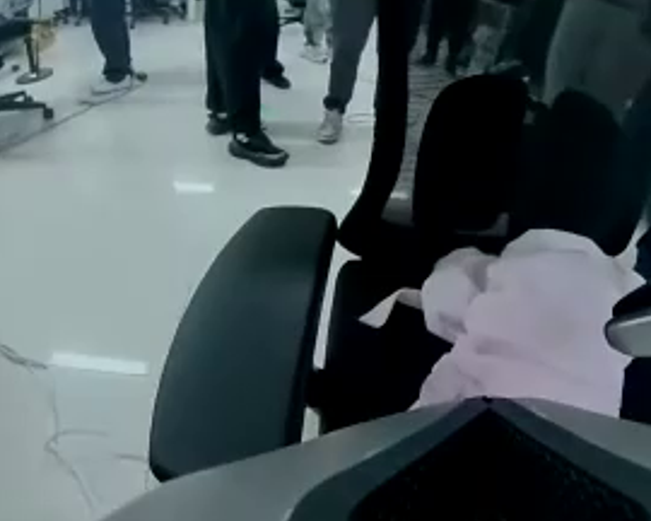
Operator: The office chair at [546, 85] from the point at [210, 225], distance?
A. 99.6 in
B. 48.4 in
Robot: B. 48.4 in
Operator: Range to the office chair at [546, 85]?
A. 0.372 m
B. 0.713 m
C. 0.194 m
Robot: A. 0.372 m
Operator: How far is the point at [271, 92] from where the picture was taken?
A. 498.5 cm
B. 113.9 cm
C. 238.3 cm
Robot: C. 238.3 cm
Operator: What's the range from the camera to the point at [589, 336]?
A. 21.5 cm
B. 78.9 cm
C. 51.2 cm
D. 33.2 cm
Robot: D. 33.2 cm
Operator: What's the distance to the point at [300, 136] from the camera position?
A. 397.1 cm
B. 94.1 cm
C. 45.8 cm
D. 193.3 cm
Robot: D. 193.3 cm
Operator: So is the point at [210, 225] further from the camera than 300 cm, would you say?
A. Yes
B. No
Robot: B. No
